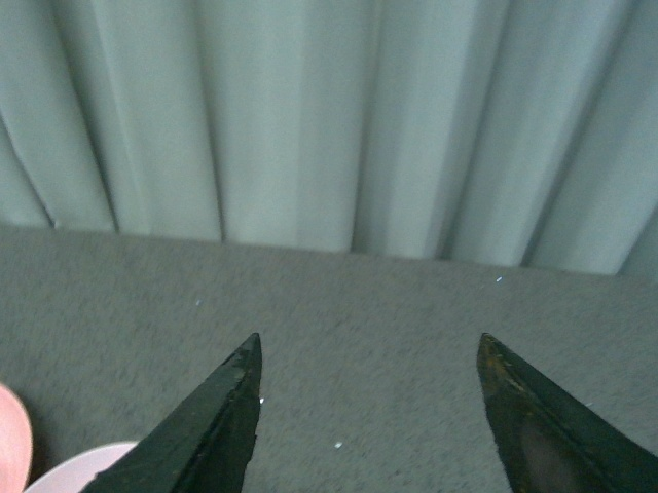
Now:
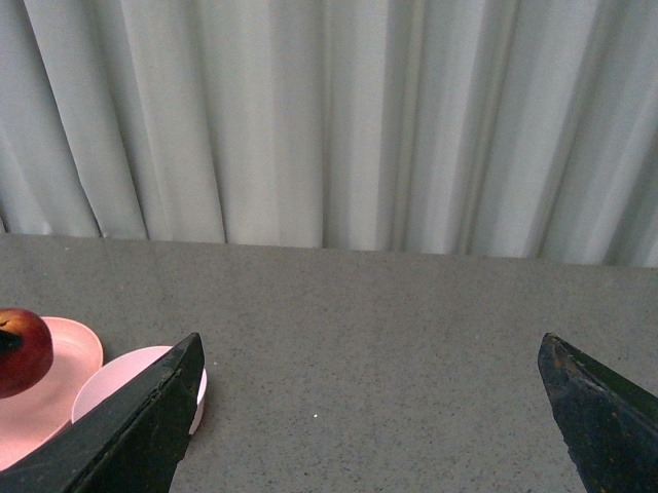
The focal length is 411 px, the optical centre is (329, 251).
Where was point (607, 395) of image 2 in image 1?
on the gripper
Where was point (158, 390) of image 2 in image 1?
on the gripper
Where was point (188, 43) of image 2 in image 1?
out of view
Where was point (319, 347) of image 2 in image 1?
[370, 423]
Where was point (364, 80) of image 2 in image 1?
[438, 20]
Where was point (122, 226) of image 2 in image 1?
[81, 214]
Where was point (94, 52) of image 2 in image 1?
out of view
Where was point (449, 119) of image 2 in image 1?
[549, 86]
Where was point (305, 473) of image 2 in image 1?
out of view
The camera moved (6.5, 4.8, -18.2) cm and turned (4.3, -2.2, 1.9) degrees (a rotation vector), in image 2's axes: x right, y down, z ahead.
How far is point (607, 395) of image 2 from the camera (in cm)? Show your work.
Match in image 1: it moves with the camera, so can't triangulate
Depth ~ 7.8 cm
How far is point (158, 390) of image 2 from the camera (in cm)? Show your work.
Match in image 1: it moves with the camera, so can't triangulate
Depth ~ 7.8 cm
